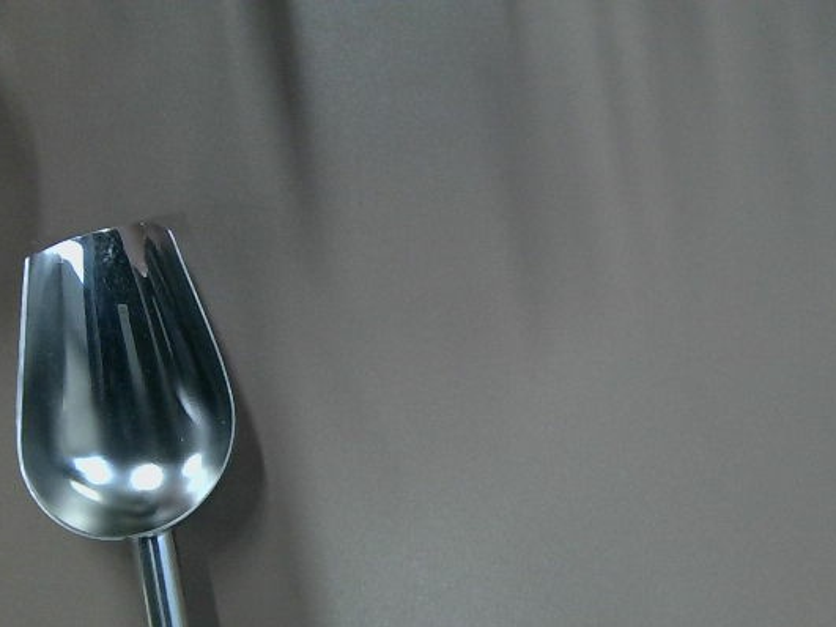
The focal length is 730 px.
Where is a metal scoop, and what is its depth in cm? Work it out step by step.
Pixel: (123, 386)
Edges: (29, 489), (211, 489)
Apparent size = 211 - 29 = 182 px
Physical size ~ 7.8 cm
Depth = focal length * physical size / apparent size = 730 * 7.8 / 182 = 31.3 cm
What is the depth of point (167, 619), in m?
0.316
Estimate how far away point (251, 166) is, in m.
0.354
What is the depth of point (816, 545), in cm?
36.3
